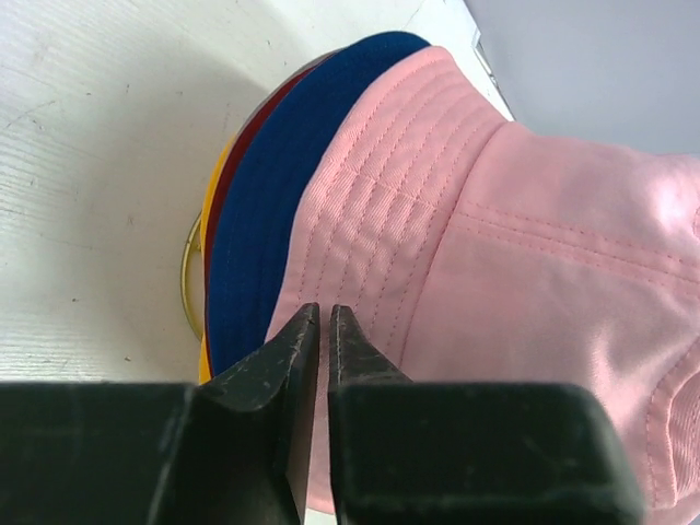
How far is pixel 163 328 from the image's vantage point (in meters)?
0.271

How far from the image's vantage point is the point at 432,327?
0.465 ft

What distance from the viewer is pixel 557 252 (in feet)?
0.438

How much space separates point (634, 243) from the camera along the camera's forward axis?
0.130m

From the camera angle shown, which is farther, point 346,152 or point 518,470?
point 346,152

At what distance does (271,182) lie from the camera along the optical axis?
0.531 feet

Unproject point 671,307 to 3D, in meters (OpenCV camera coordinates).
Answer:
(0.094, 0.012, 0.121)

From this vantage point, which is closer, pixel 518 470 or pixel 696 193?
pixel 518 470

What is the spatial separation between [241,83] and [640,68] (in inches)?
24.10

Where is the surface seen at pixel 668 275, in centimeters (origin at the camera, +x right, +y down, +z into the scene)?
(9.6, 0.2, 12.4)

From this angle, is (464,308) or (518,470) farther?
(464,308)

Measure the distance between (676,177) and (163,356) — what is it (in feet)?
0.901

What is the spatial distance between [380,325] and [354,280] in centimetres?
1.8

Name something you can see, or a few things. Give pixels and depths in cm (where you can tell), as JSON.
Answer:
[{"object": "blue hat", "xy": [273, 198], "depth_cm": 16.1}, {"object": "thin gold wire", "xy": [188, 273]}, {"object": "dark red hat", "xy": [222, 195], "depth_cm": 16.8}]

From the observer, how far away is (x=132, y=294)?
0.831 ft

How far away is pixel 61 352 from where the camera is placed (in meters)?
0.227

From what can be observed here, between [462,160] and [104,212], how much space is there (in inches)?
7.60

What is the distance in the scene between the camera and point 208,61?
276 mm
